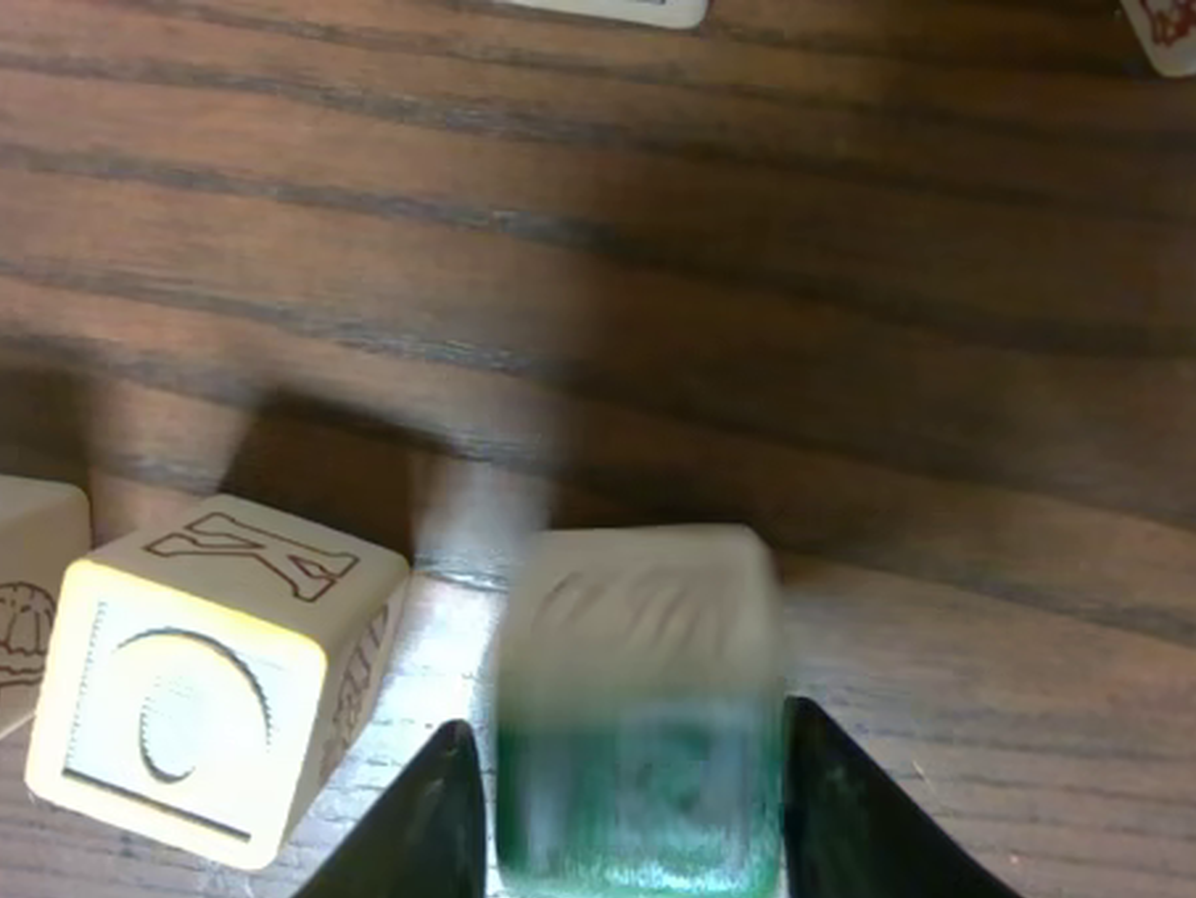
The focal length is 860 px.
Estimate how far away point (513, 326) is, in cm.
11.0
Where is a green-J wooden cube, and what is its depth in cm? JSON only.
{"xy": [642, 648], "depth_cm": 9.0}
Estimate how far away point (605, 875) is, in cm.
8.8
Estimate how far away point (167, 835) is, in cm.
9.4
